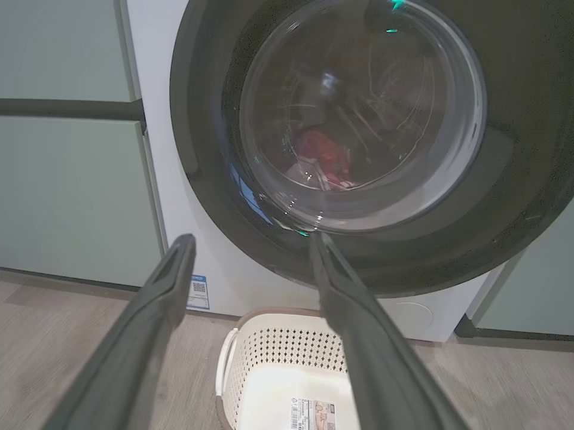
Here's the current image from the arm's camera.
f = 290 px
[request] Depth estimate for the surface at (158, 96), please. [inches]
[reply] Depth: 16.0in.
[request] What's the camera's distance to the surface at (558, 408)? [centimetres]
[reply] Maybe 58.6cm.
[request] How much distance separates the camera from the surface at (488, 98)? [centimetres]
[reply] 37.4cm, roughly.
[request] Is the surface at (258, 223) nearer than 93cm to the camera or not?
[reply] yes
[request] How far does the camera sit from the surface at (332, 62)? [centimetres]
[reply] It's about 39.4cm away.
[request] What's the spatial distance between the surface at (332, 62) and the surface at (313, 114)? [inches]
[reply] Estimated: 3.0in.
